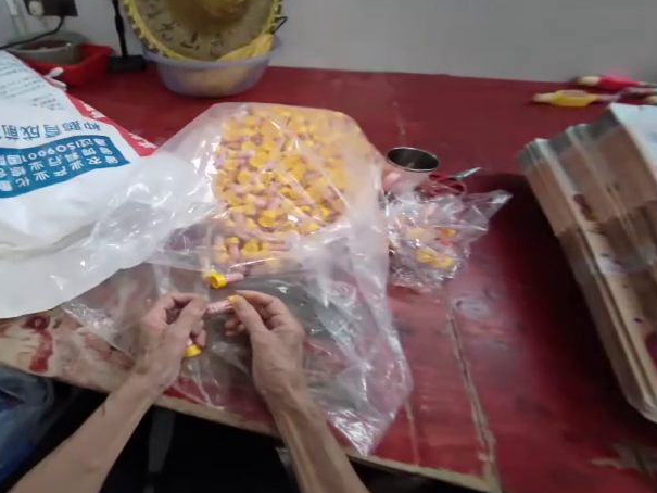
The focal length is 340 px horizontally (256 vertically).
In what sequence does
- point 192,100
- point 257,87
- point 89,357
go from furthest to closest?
point 257,87
point 192,100
point 89,357

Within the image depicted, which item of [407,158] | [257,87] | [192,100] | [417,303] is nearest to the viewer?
[417,303]

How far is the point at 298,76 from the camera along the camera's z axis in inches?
38.55

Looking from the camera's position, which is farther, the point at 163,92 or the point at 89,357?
the point at 163,92

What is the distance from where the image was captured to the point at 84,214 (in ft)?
1.307

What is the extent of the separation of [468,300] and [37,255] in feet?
2.037

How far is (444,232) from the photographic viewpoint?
612 mm

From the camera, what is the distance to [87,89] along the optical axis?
0.792 meters

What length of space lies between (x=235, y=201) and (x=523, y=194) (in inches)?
20.63

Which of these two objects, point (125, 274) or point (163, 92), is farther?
point (163, 92)

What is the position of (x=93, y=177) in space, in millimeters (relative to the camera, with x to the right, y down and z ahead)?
(-325, -135, 413)

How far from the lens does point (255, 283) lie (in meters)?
0.472

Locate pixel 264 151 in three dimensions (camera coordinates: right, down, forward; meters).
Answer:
(-0.096, -0.210, 0.569)

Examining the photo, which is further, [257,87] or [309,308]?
[257,87]

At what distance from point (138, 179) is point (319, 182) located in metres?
0.297

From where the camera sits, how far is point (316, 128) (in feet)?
2.190

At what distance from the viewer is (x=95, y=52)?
752 millimetres

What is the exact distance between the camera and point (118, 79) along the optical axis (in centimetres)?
87.2

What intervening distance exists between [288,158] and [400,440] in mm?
499

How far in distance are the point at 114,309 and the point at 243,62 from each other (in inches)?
32.48

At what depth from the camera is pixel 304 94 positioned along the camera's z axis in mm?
918

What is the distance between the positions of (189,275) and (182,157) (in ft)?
0.737

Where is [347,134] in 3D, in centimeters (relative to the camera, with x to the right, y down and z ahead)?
(3.2, -25.7, 64.7)
